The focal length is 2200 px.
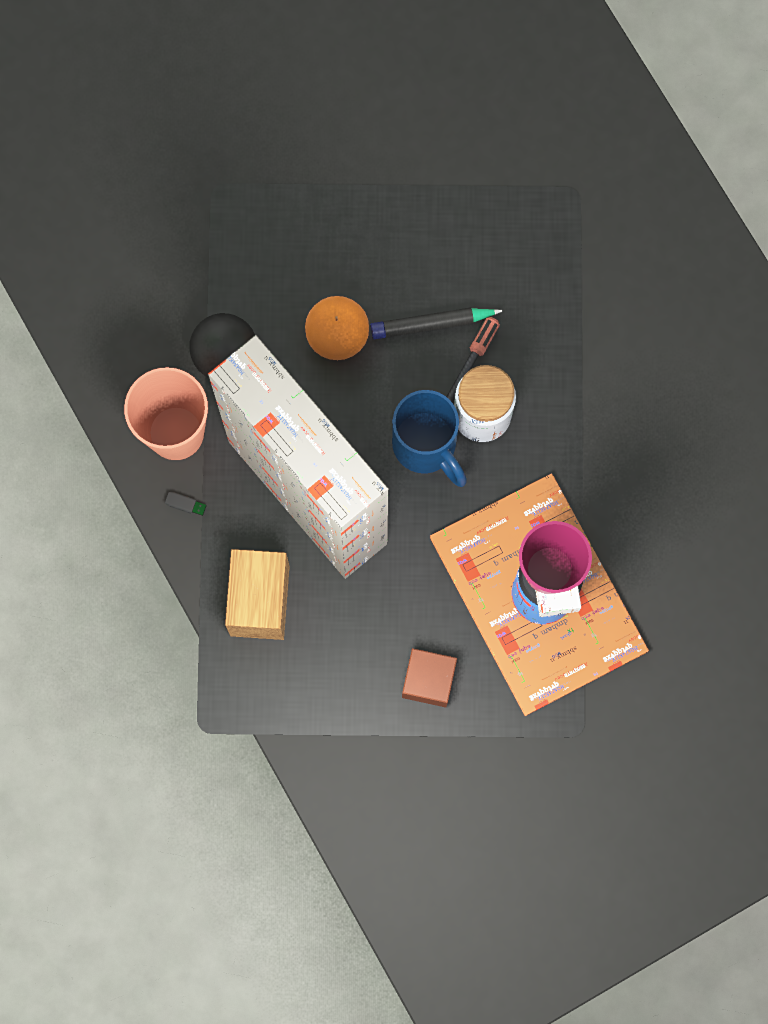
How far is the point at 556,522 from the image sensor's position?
212.2cm

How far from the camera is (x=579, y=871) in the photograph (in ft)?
7.529

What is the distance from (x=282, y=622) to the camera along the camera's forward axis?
228.7 centimetres

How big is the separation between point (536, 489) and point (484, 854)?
0.391 metres

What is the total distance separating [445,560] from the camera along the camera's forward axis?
7.693ft

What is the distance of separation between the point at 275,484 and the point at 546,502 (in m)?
0.297

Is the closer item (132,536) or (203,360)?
(203,360)

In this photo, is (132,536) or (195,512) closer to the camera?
(195,512)

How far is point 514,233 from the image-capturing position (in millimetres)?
2427

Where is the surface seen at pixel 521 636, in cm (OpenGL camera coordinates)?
(14.5, -13.2, -232.9)

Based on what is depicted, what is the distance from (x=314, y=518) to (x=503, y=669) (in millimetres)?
284

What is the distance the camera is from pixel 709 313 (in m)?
2.411

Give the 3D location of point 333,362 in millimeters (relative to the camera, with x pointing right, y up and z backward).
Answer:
(-55, 163, -2398)

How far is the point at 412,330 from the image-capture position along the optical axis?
239.1 cm

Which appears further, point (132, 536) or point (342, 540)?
point (132, 536)

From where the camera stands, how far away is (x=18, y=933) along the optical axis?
3.178 meters

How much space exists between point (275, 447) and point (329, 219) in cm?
44.1
